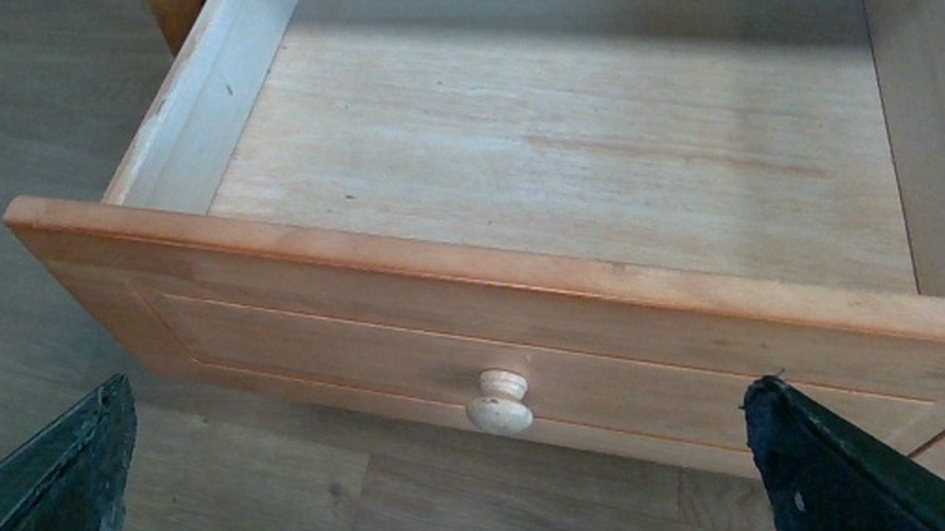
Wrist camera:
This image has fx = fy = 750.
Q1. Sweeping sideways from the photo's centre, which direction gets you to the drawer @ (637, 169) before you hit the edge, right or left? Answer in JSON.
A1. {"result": "right"}

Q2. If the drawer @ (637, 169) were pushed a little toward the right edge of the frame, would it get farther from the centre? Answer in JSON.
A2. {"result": "yes"}

